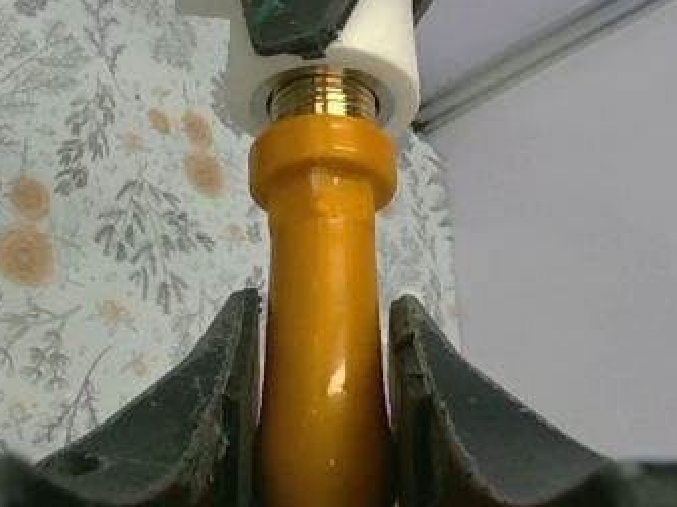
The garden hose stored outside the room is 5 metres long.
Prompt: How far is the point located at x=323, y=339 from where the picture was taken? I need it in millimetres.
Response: 124 mm, roughly.

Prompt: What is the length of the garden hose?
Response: The garden hose is 5 metres long.

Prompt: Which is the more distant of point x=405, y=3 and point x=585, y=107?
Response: Point x=585, y=107 is further.

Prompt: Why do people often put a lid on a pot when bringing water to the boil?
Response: A lid traps heat, so the water boils faster.

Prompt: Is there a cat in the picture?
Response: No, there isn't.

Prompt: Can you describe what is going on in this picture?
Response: A glossy orange, tube-like object sits between two dark gripper fingers, with shiny gold-coloured threads at its top next to a white rounded part. Behind it are a surface patterned with leafy sprigs and orange flowers and a plain pale surface on the right.

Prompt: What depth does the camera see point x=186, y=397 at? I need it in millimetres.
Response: I'd estimate 95 mm.

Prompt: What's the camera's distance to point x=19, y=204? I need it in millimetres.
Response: 493 mm, roughly.

